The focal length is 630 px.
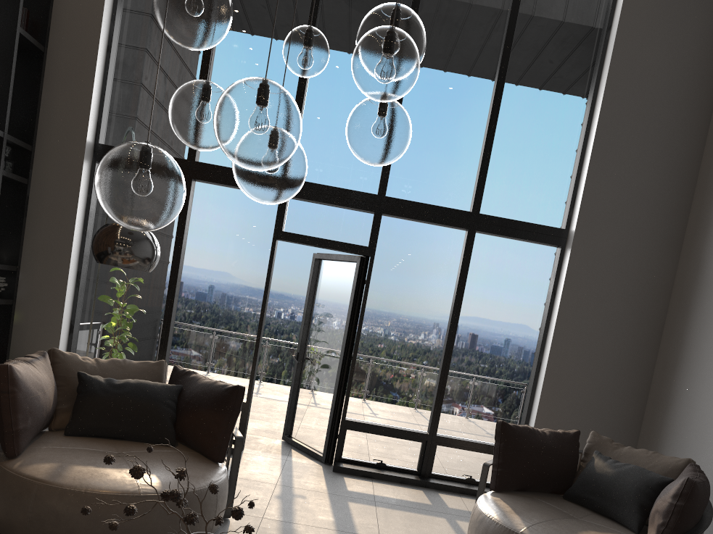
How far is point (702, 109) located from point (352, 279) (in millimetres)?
3350

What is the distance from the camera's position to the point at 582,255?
5654 millimetres

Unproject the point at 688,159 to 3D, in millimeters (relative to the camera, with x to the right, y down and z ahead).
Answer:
(2870, -910, 5712)

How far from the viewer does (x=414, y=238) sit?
19.4ft

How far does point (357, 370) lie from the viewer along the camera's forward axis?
5.84m

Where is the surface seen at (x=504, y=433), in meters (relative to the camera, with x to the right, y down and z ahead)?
(1.05, 1.18, 4.38)

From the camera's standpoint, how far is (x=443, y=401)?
5828 millimetres

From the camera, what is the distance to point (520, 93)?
601 centimetres

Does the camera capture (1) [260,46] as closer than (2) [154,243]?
No

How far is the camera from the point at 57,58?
18.7 ft

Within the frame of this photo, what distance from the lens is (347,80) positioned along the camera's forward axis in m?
5.99

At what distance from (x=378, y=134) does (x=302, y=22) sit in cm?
414

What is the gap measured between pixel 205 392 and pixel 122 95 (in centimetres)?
322

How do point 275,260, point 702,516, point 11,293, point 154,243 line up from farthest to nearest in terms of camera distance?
1. point 275,260
2. point 11,293
3. point 702,516
4. point 154,243

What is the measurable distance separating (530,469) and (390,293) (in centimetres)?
215

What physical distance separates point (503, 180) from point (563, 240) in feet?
2.52

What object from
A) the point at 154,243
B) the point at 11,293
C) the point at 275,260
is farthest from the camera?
the point at 275,260

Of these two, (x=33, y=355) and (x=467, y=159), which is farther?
(x=467, y=159)

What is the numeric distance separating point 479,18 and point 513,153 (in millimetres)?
1211

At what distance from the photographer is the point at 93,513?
302 cm

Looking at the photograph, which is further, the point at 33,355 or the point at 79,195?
the point at 79,195

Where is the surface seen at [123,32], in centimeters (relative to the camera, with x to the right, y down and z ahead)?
(-205, -204, 600)

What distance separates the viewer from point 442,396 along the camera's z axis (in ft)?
18.8
